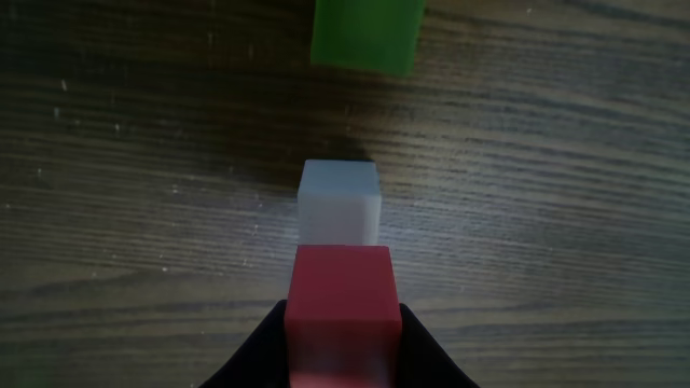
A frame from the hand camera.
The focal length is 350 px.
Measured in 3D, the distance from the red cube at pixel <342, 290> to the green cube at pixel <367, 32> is 0.062 m.
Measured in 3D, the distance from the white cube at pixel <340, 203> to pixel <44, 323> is 0.169 m.
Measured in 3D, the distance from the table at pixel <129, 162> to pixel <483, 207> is 0.136 m.
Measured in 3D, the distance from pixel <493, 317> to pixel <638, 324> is 0.071 m.
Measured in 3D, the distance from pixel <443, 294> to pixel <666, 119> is 0.105 m.
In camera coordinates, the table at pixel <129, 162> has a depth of 0.129 m.
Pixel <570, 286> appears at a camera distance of 0.156 m.
